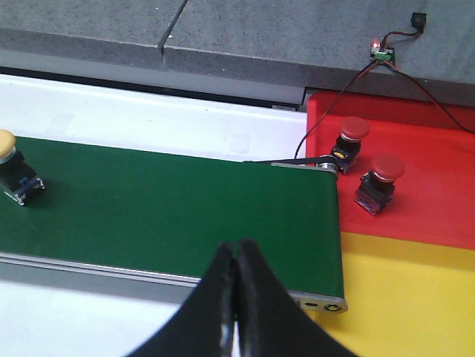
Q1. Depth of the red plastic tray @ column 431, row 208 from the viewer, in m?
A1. 0.480 m

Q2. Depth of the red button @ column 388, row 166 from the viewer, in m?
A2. 0.423 m

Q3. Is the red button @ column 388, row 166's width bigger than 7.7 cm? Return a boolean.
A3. False

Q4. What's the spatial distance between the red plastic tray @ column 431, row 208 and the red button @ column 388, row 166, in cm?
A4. 11.1 cm

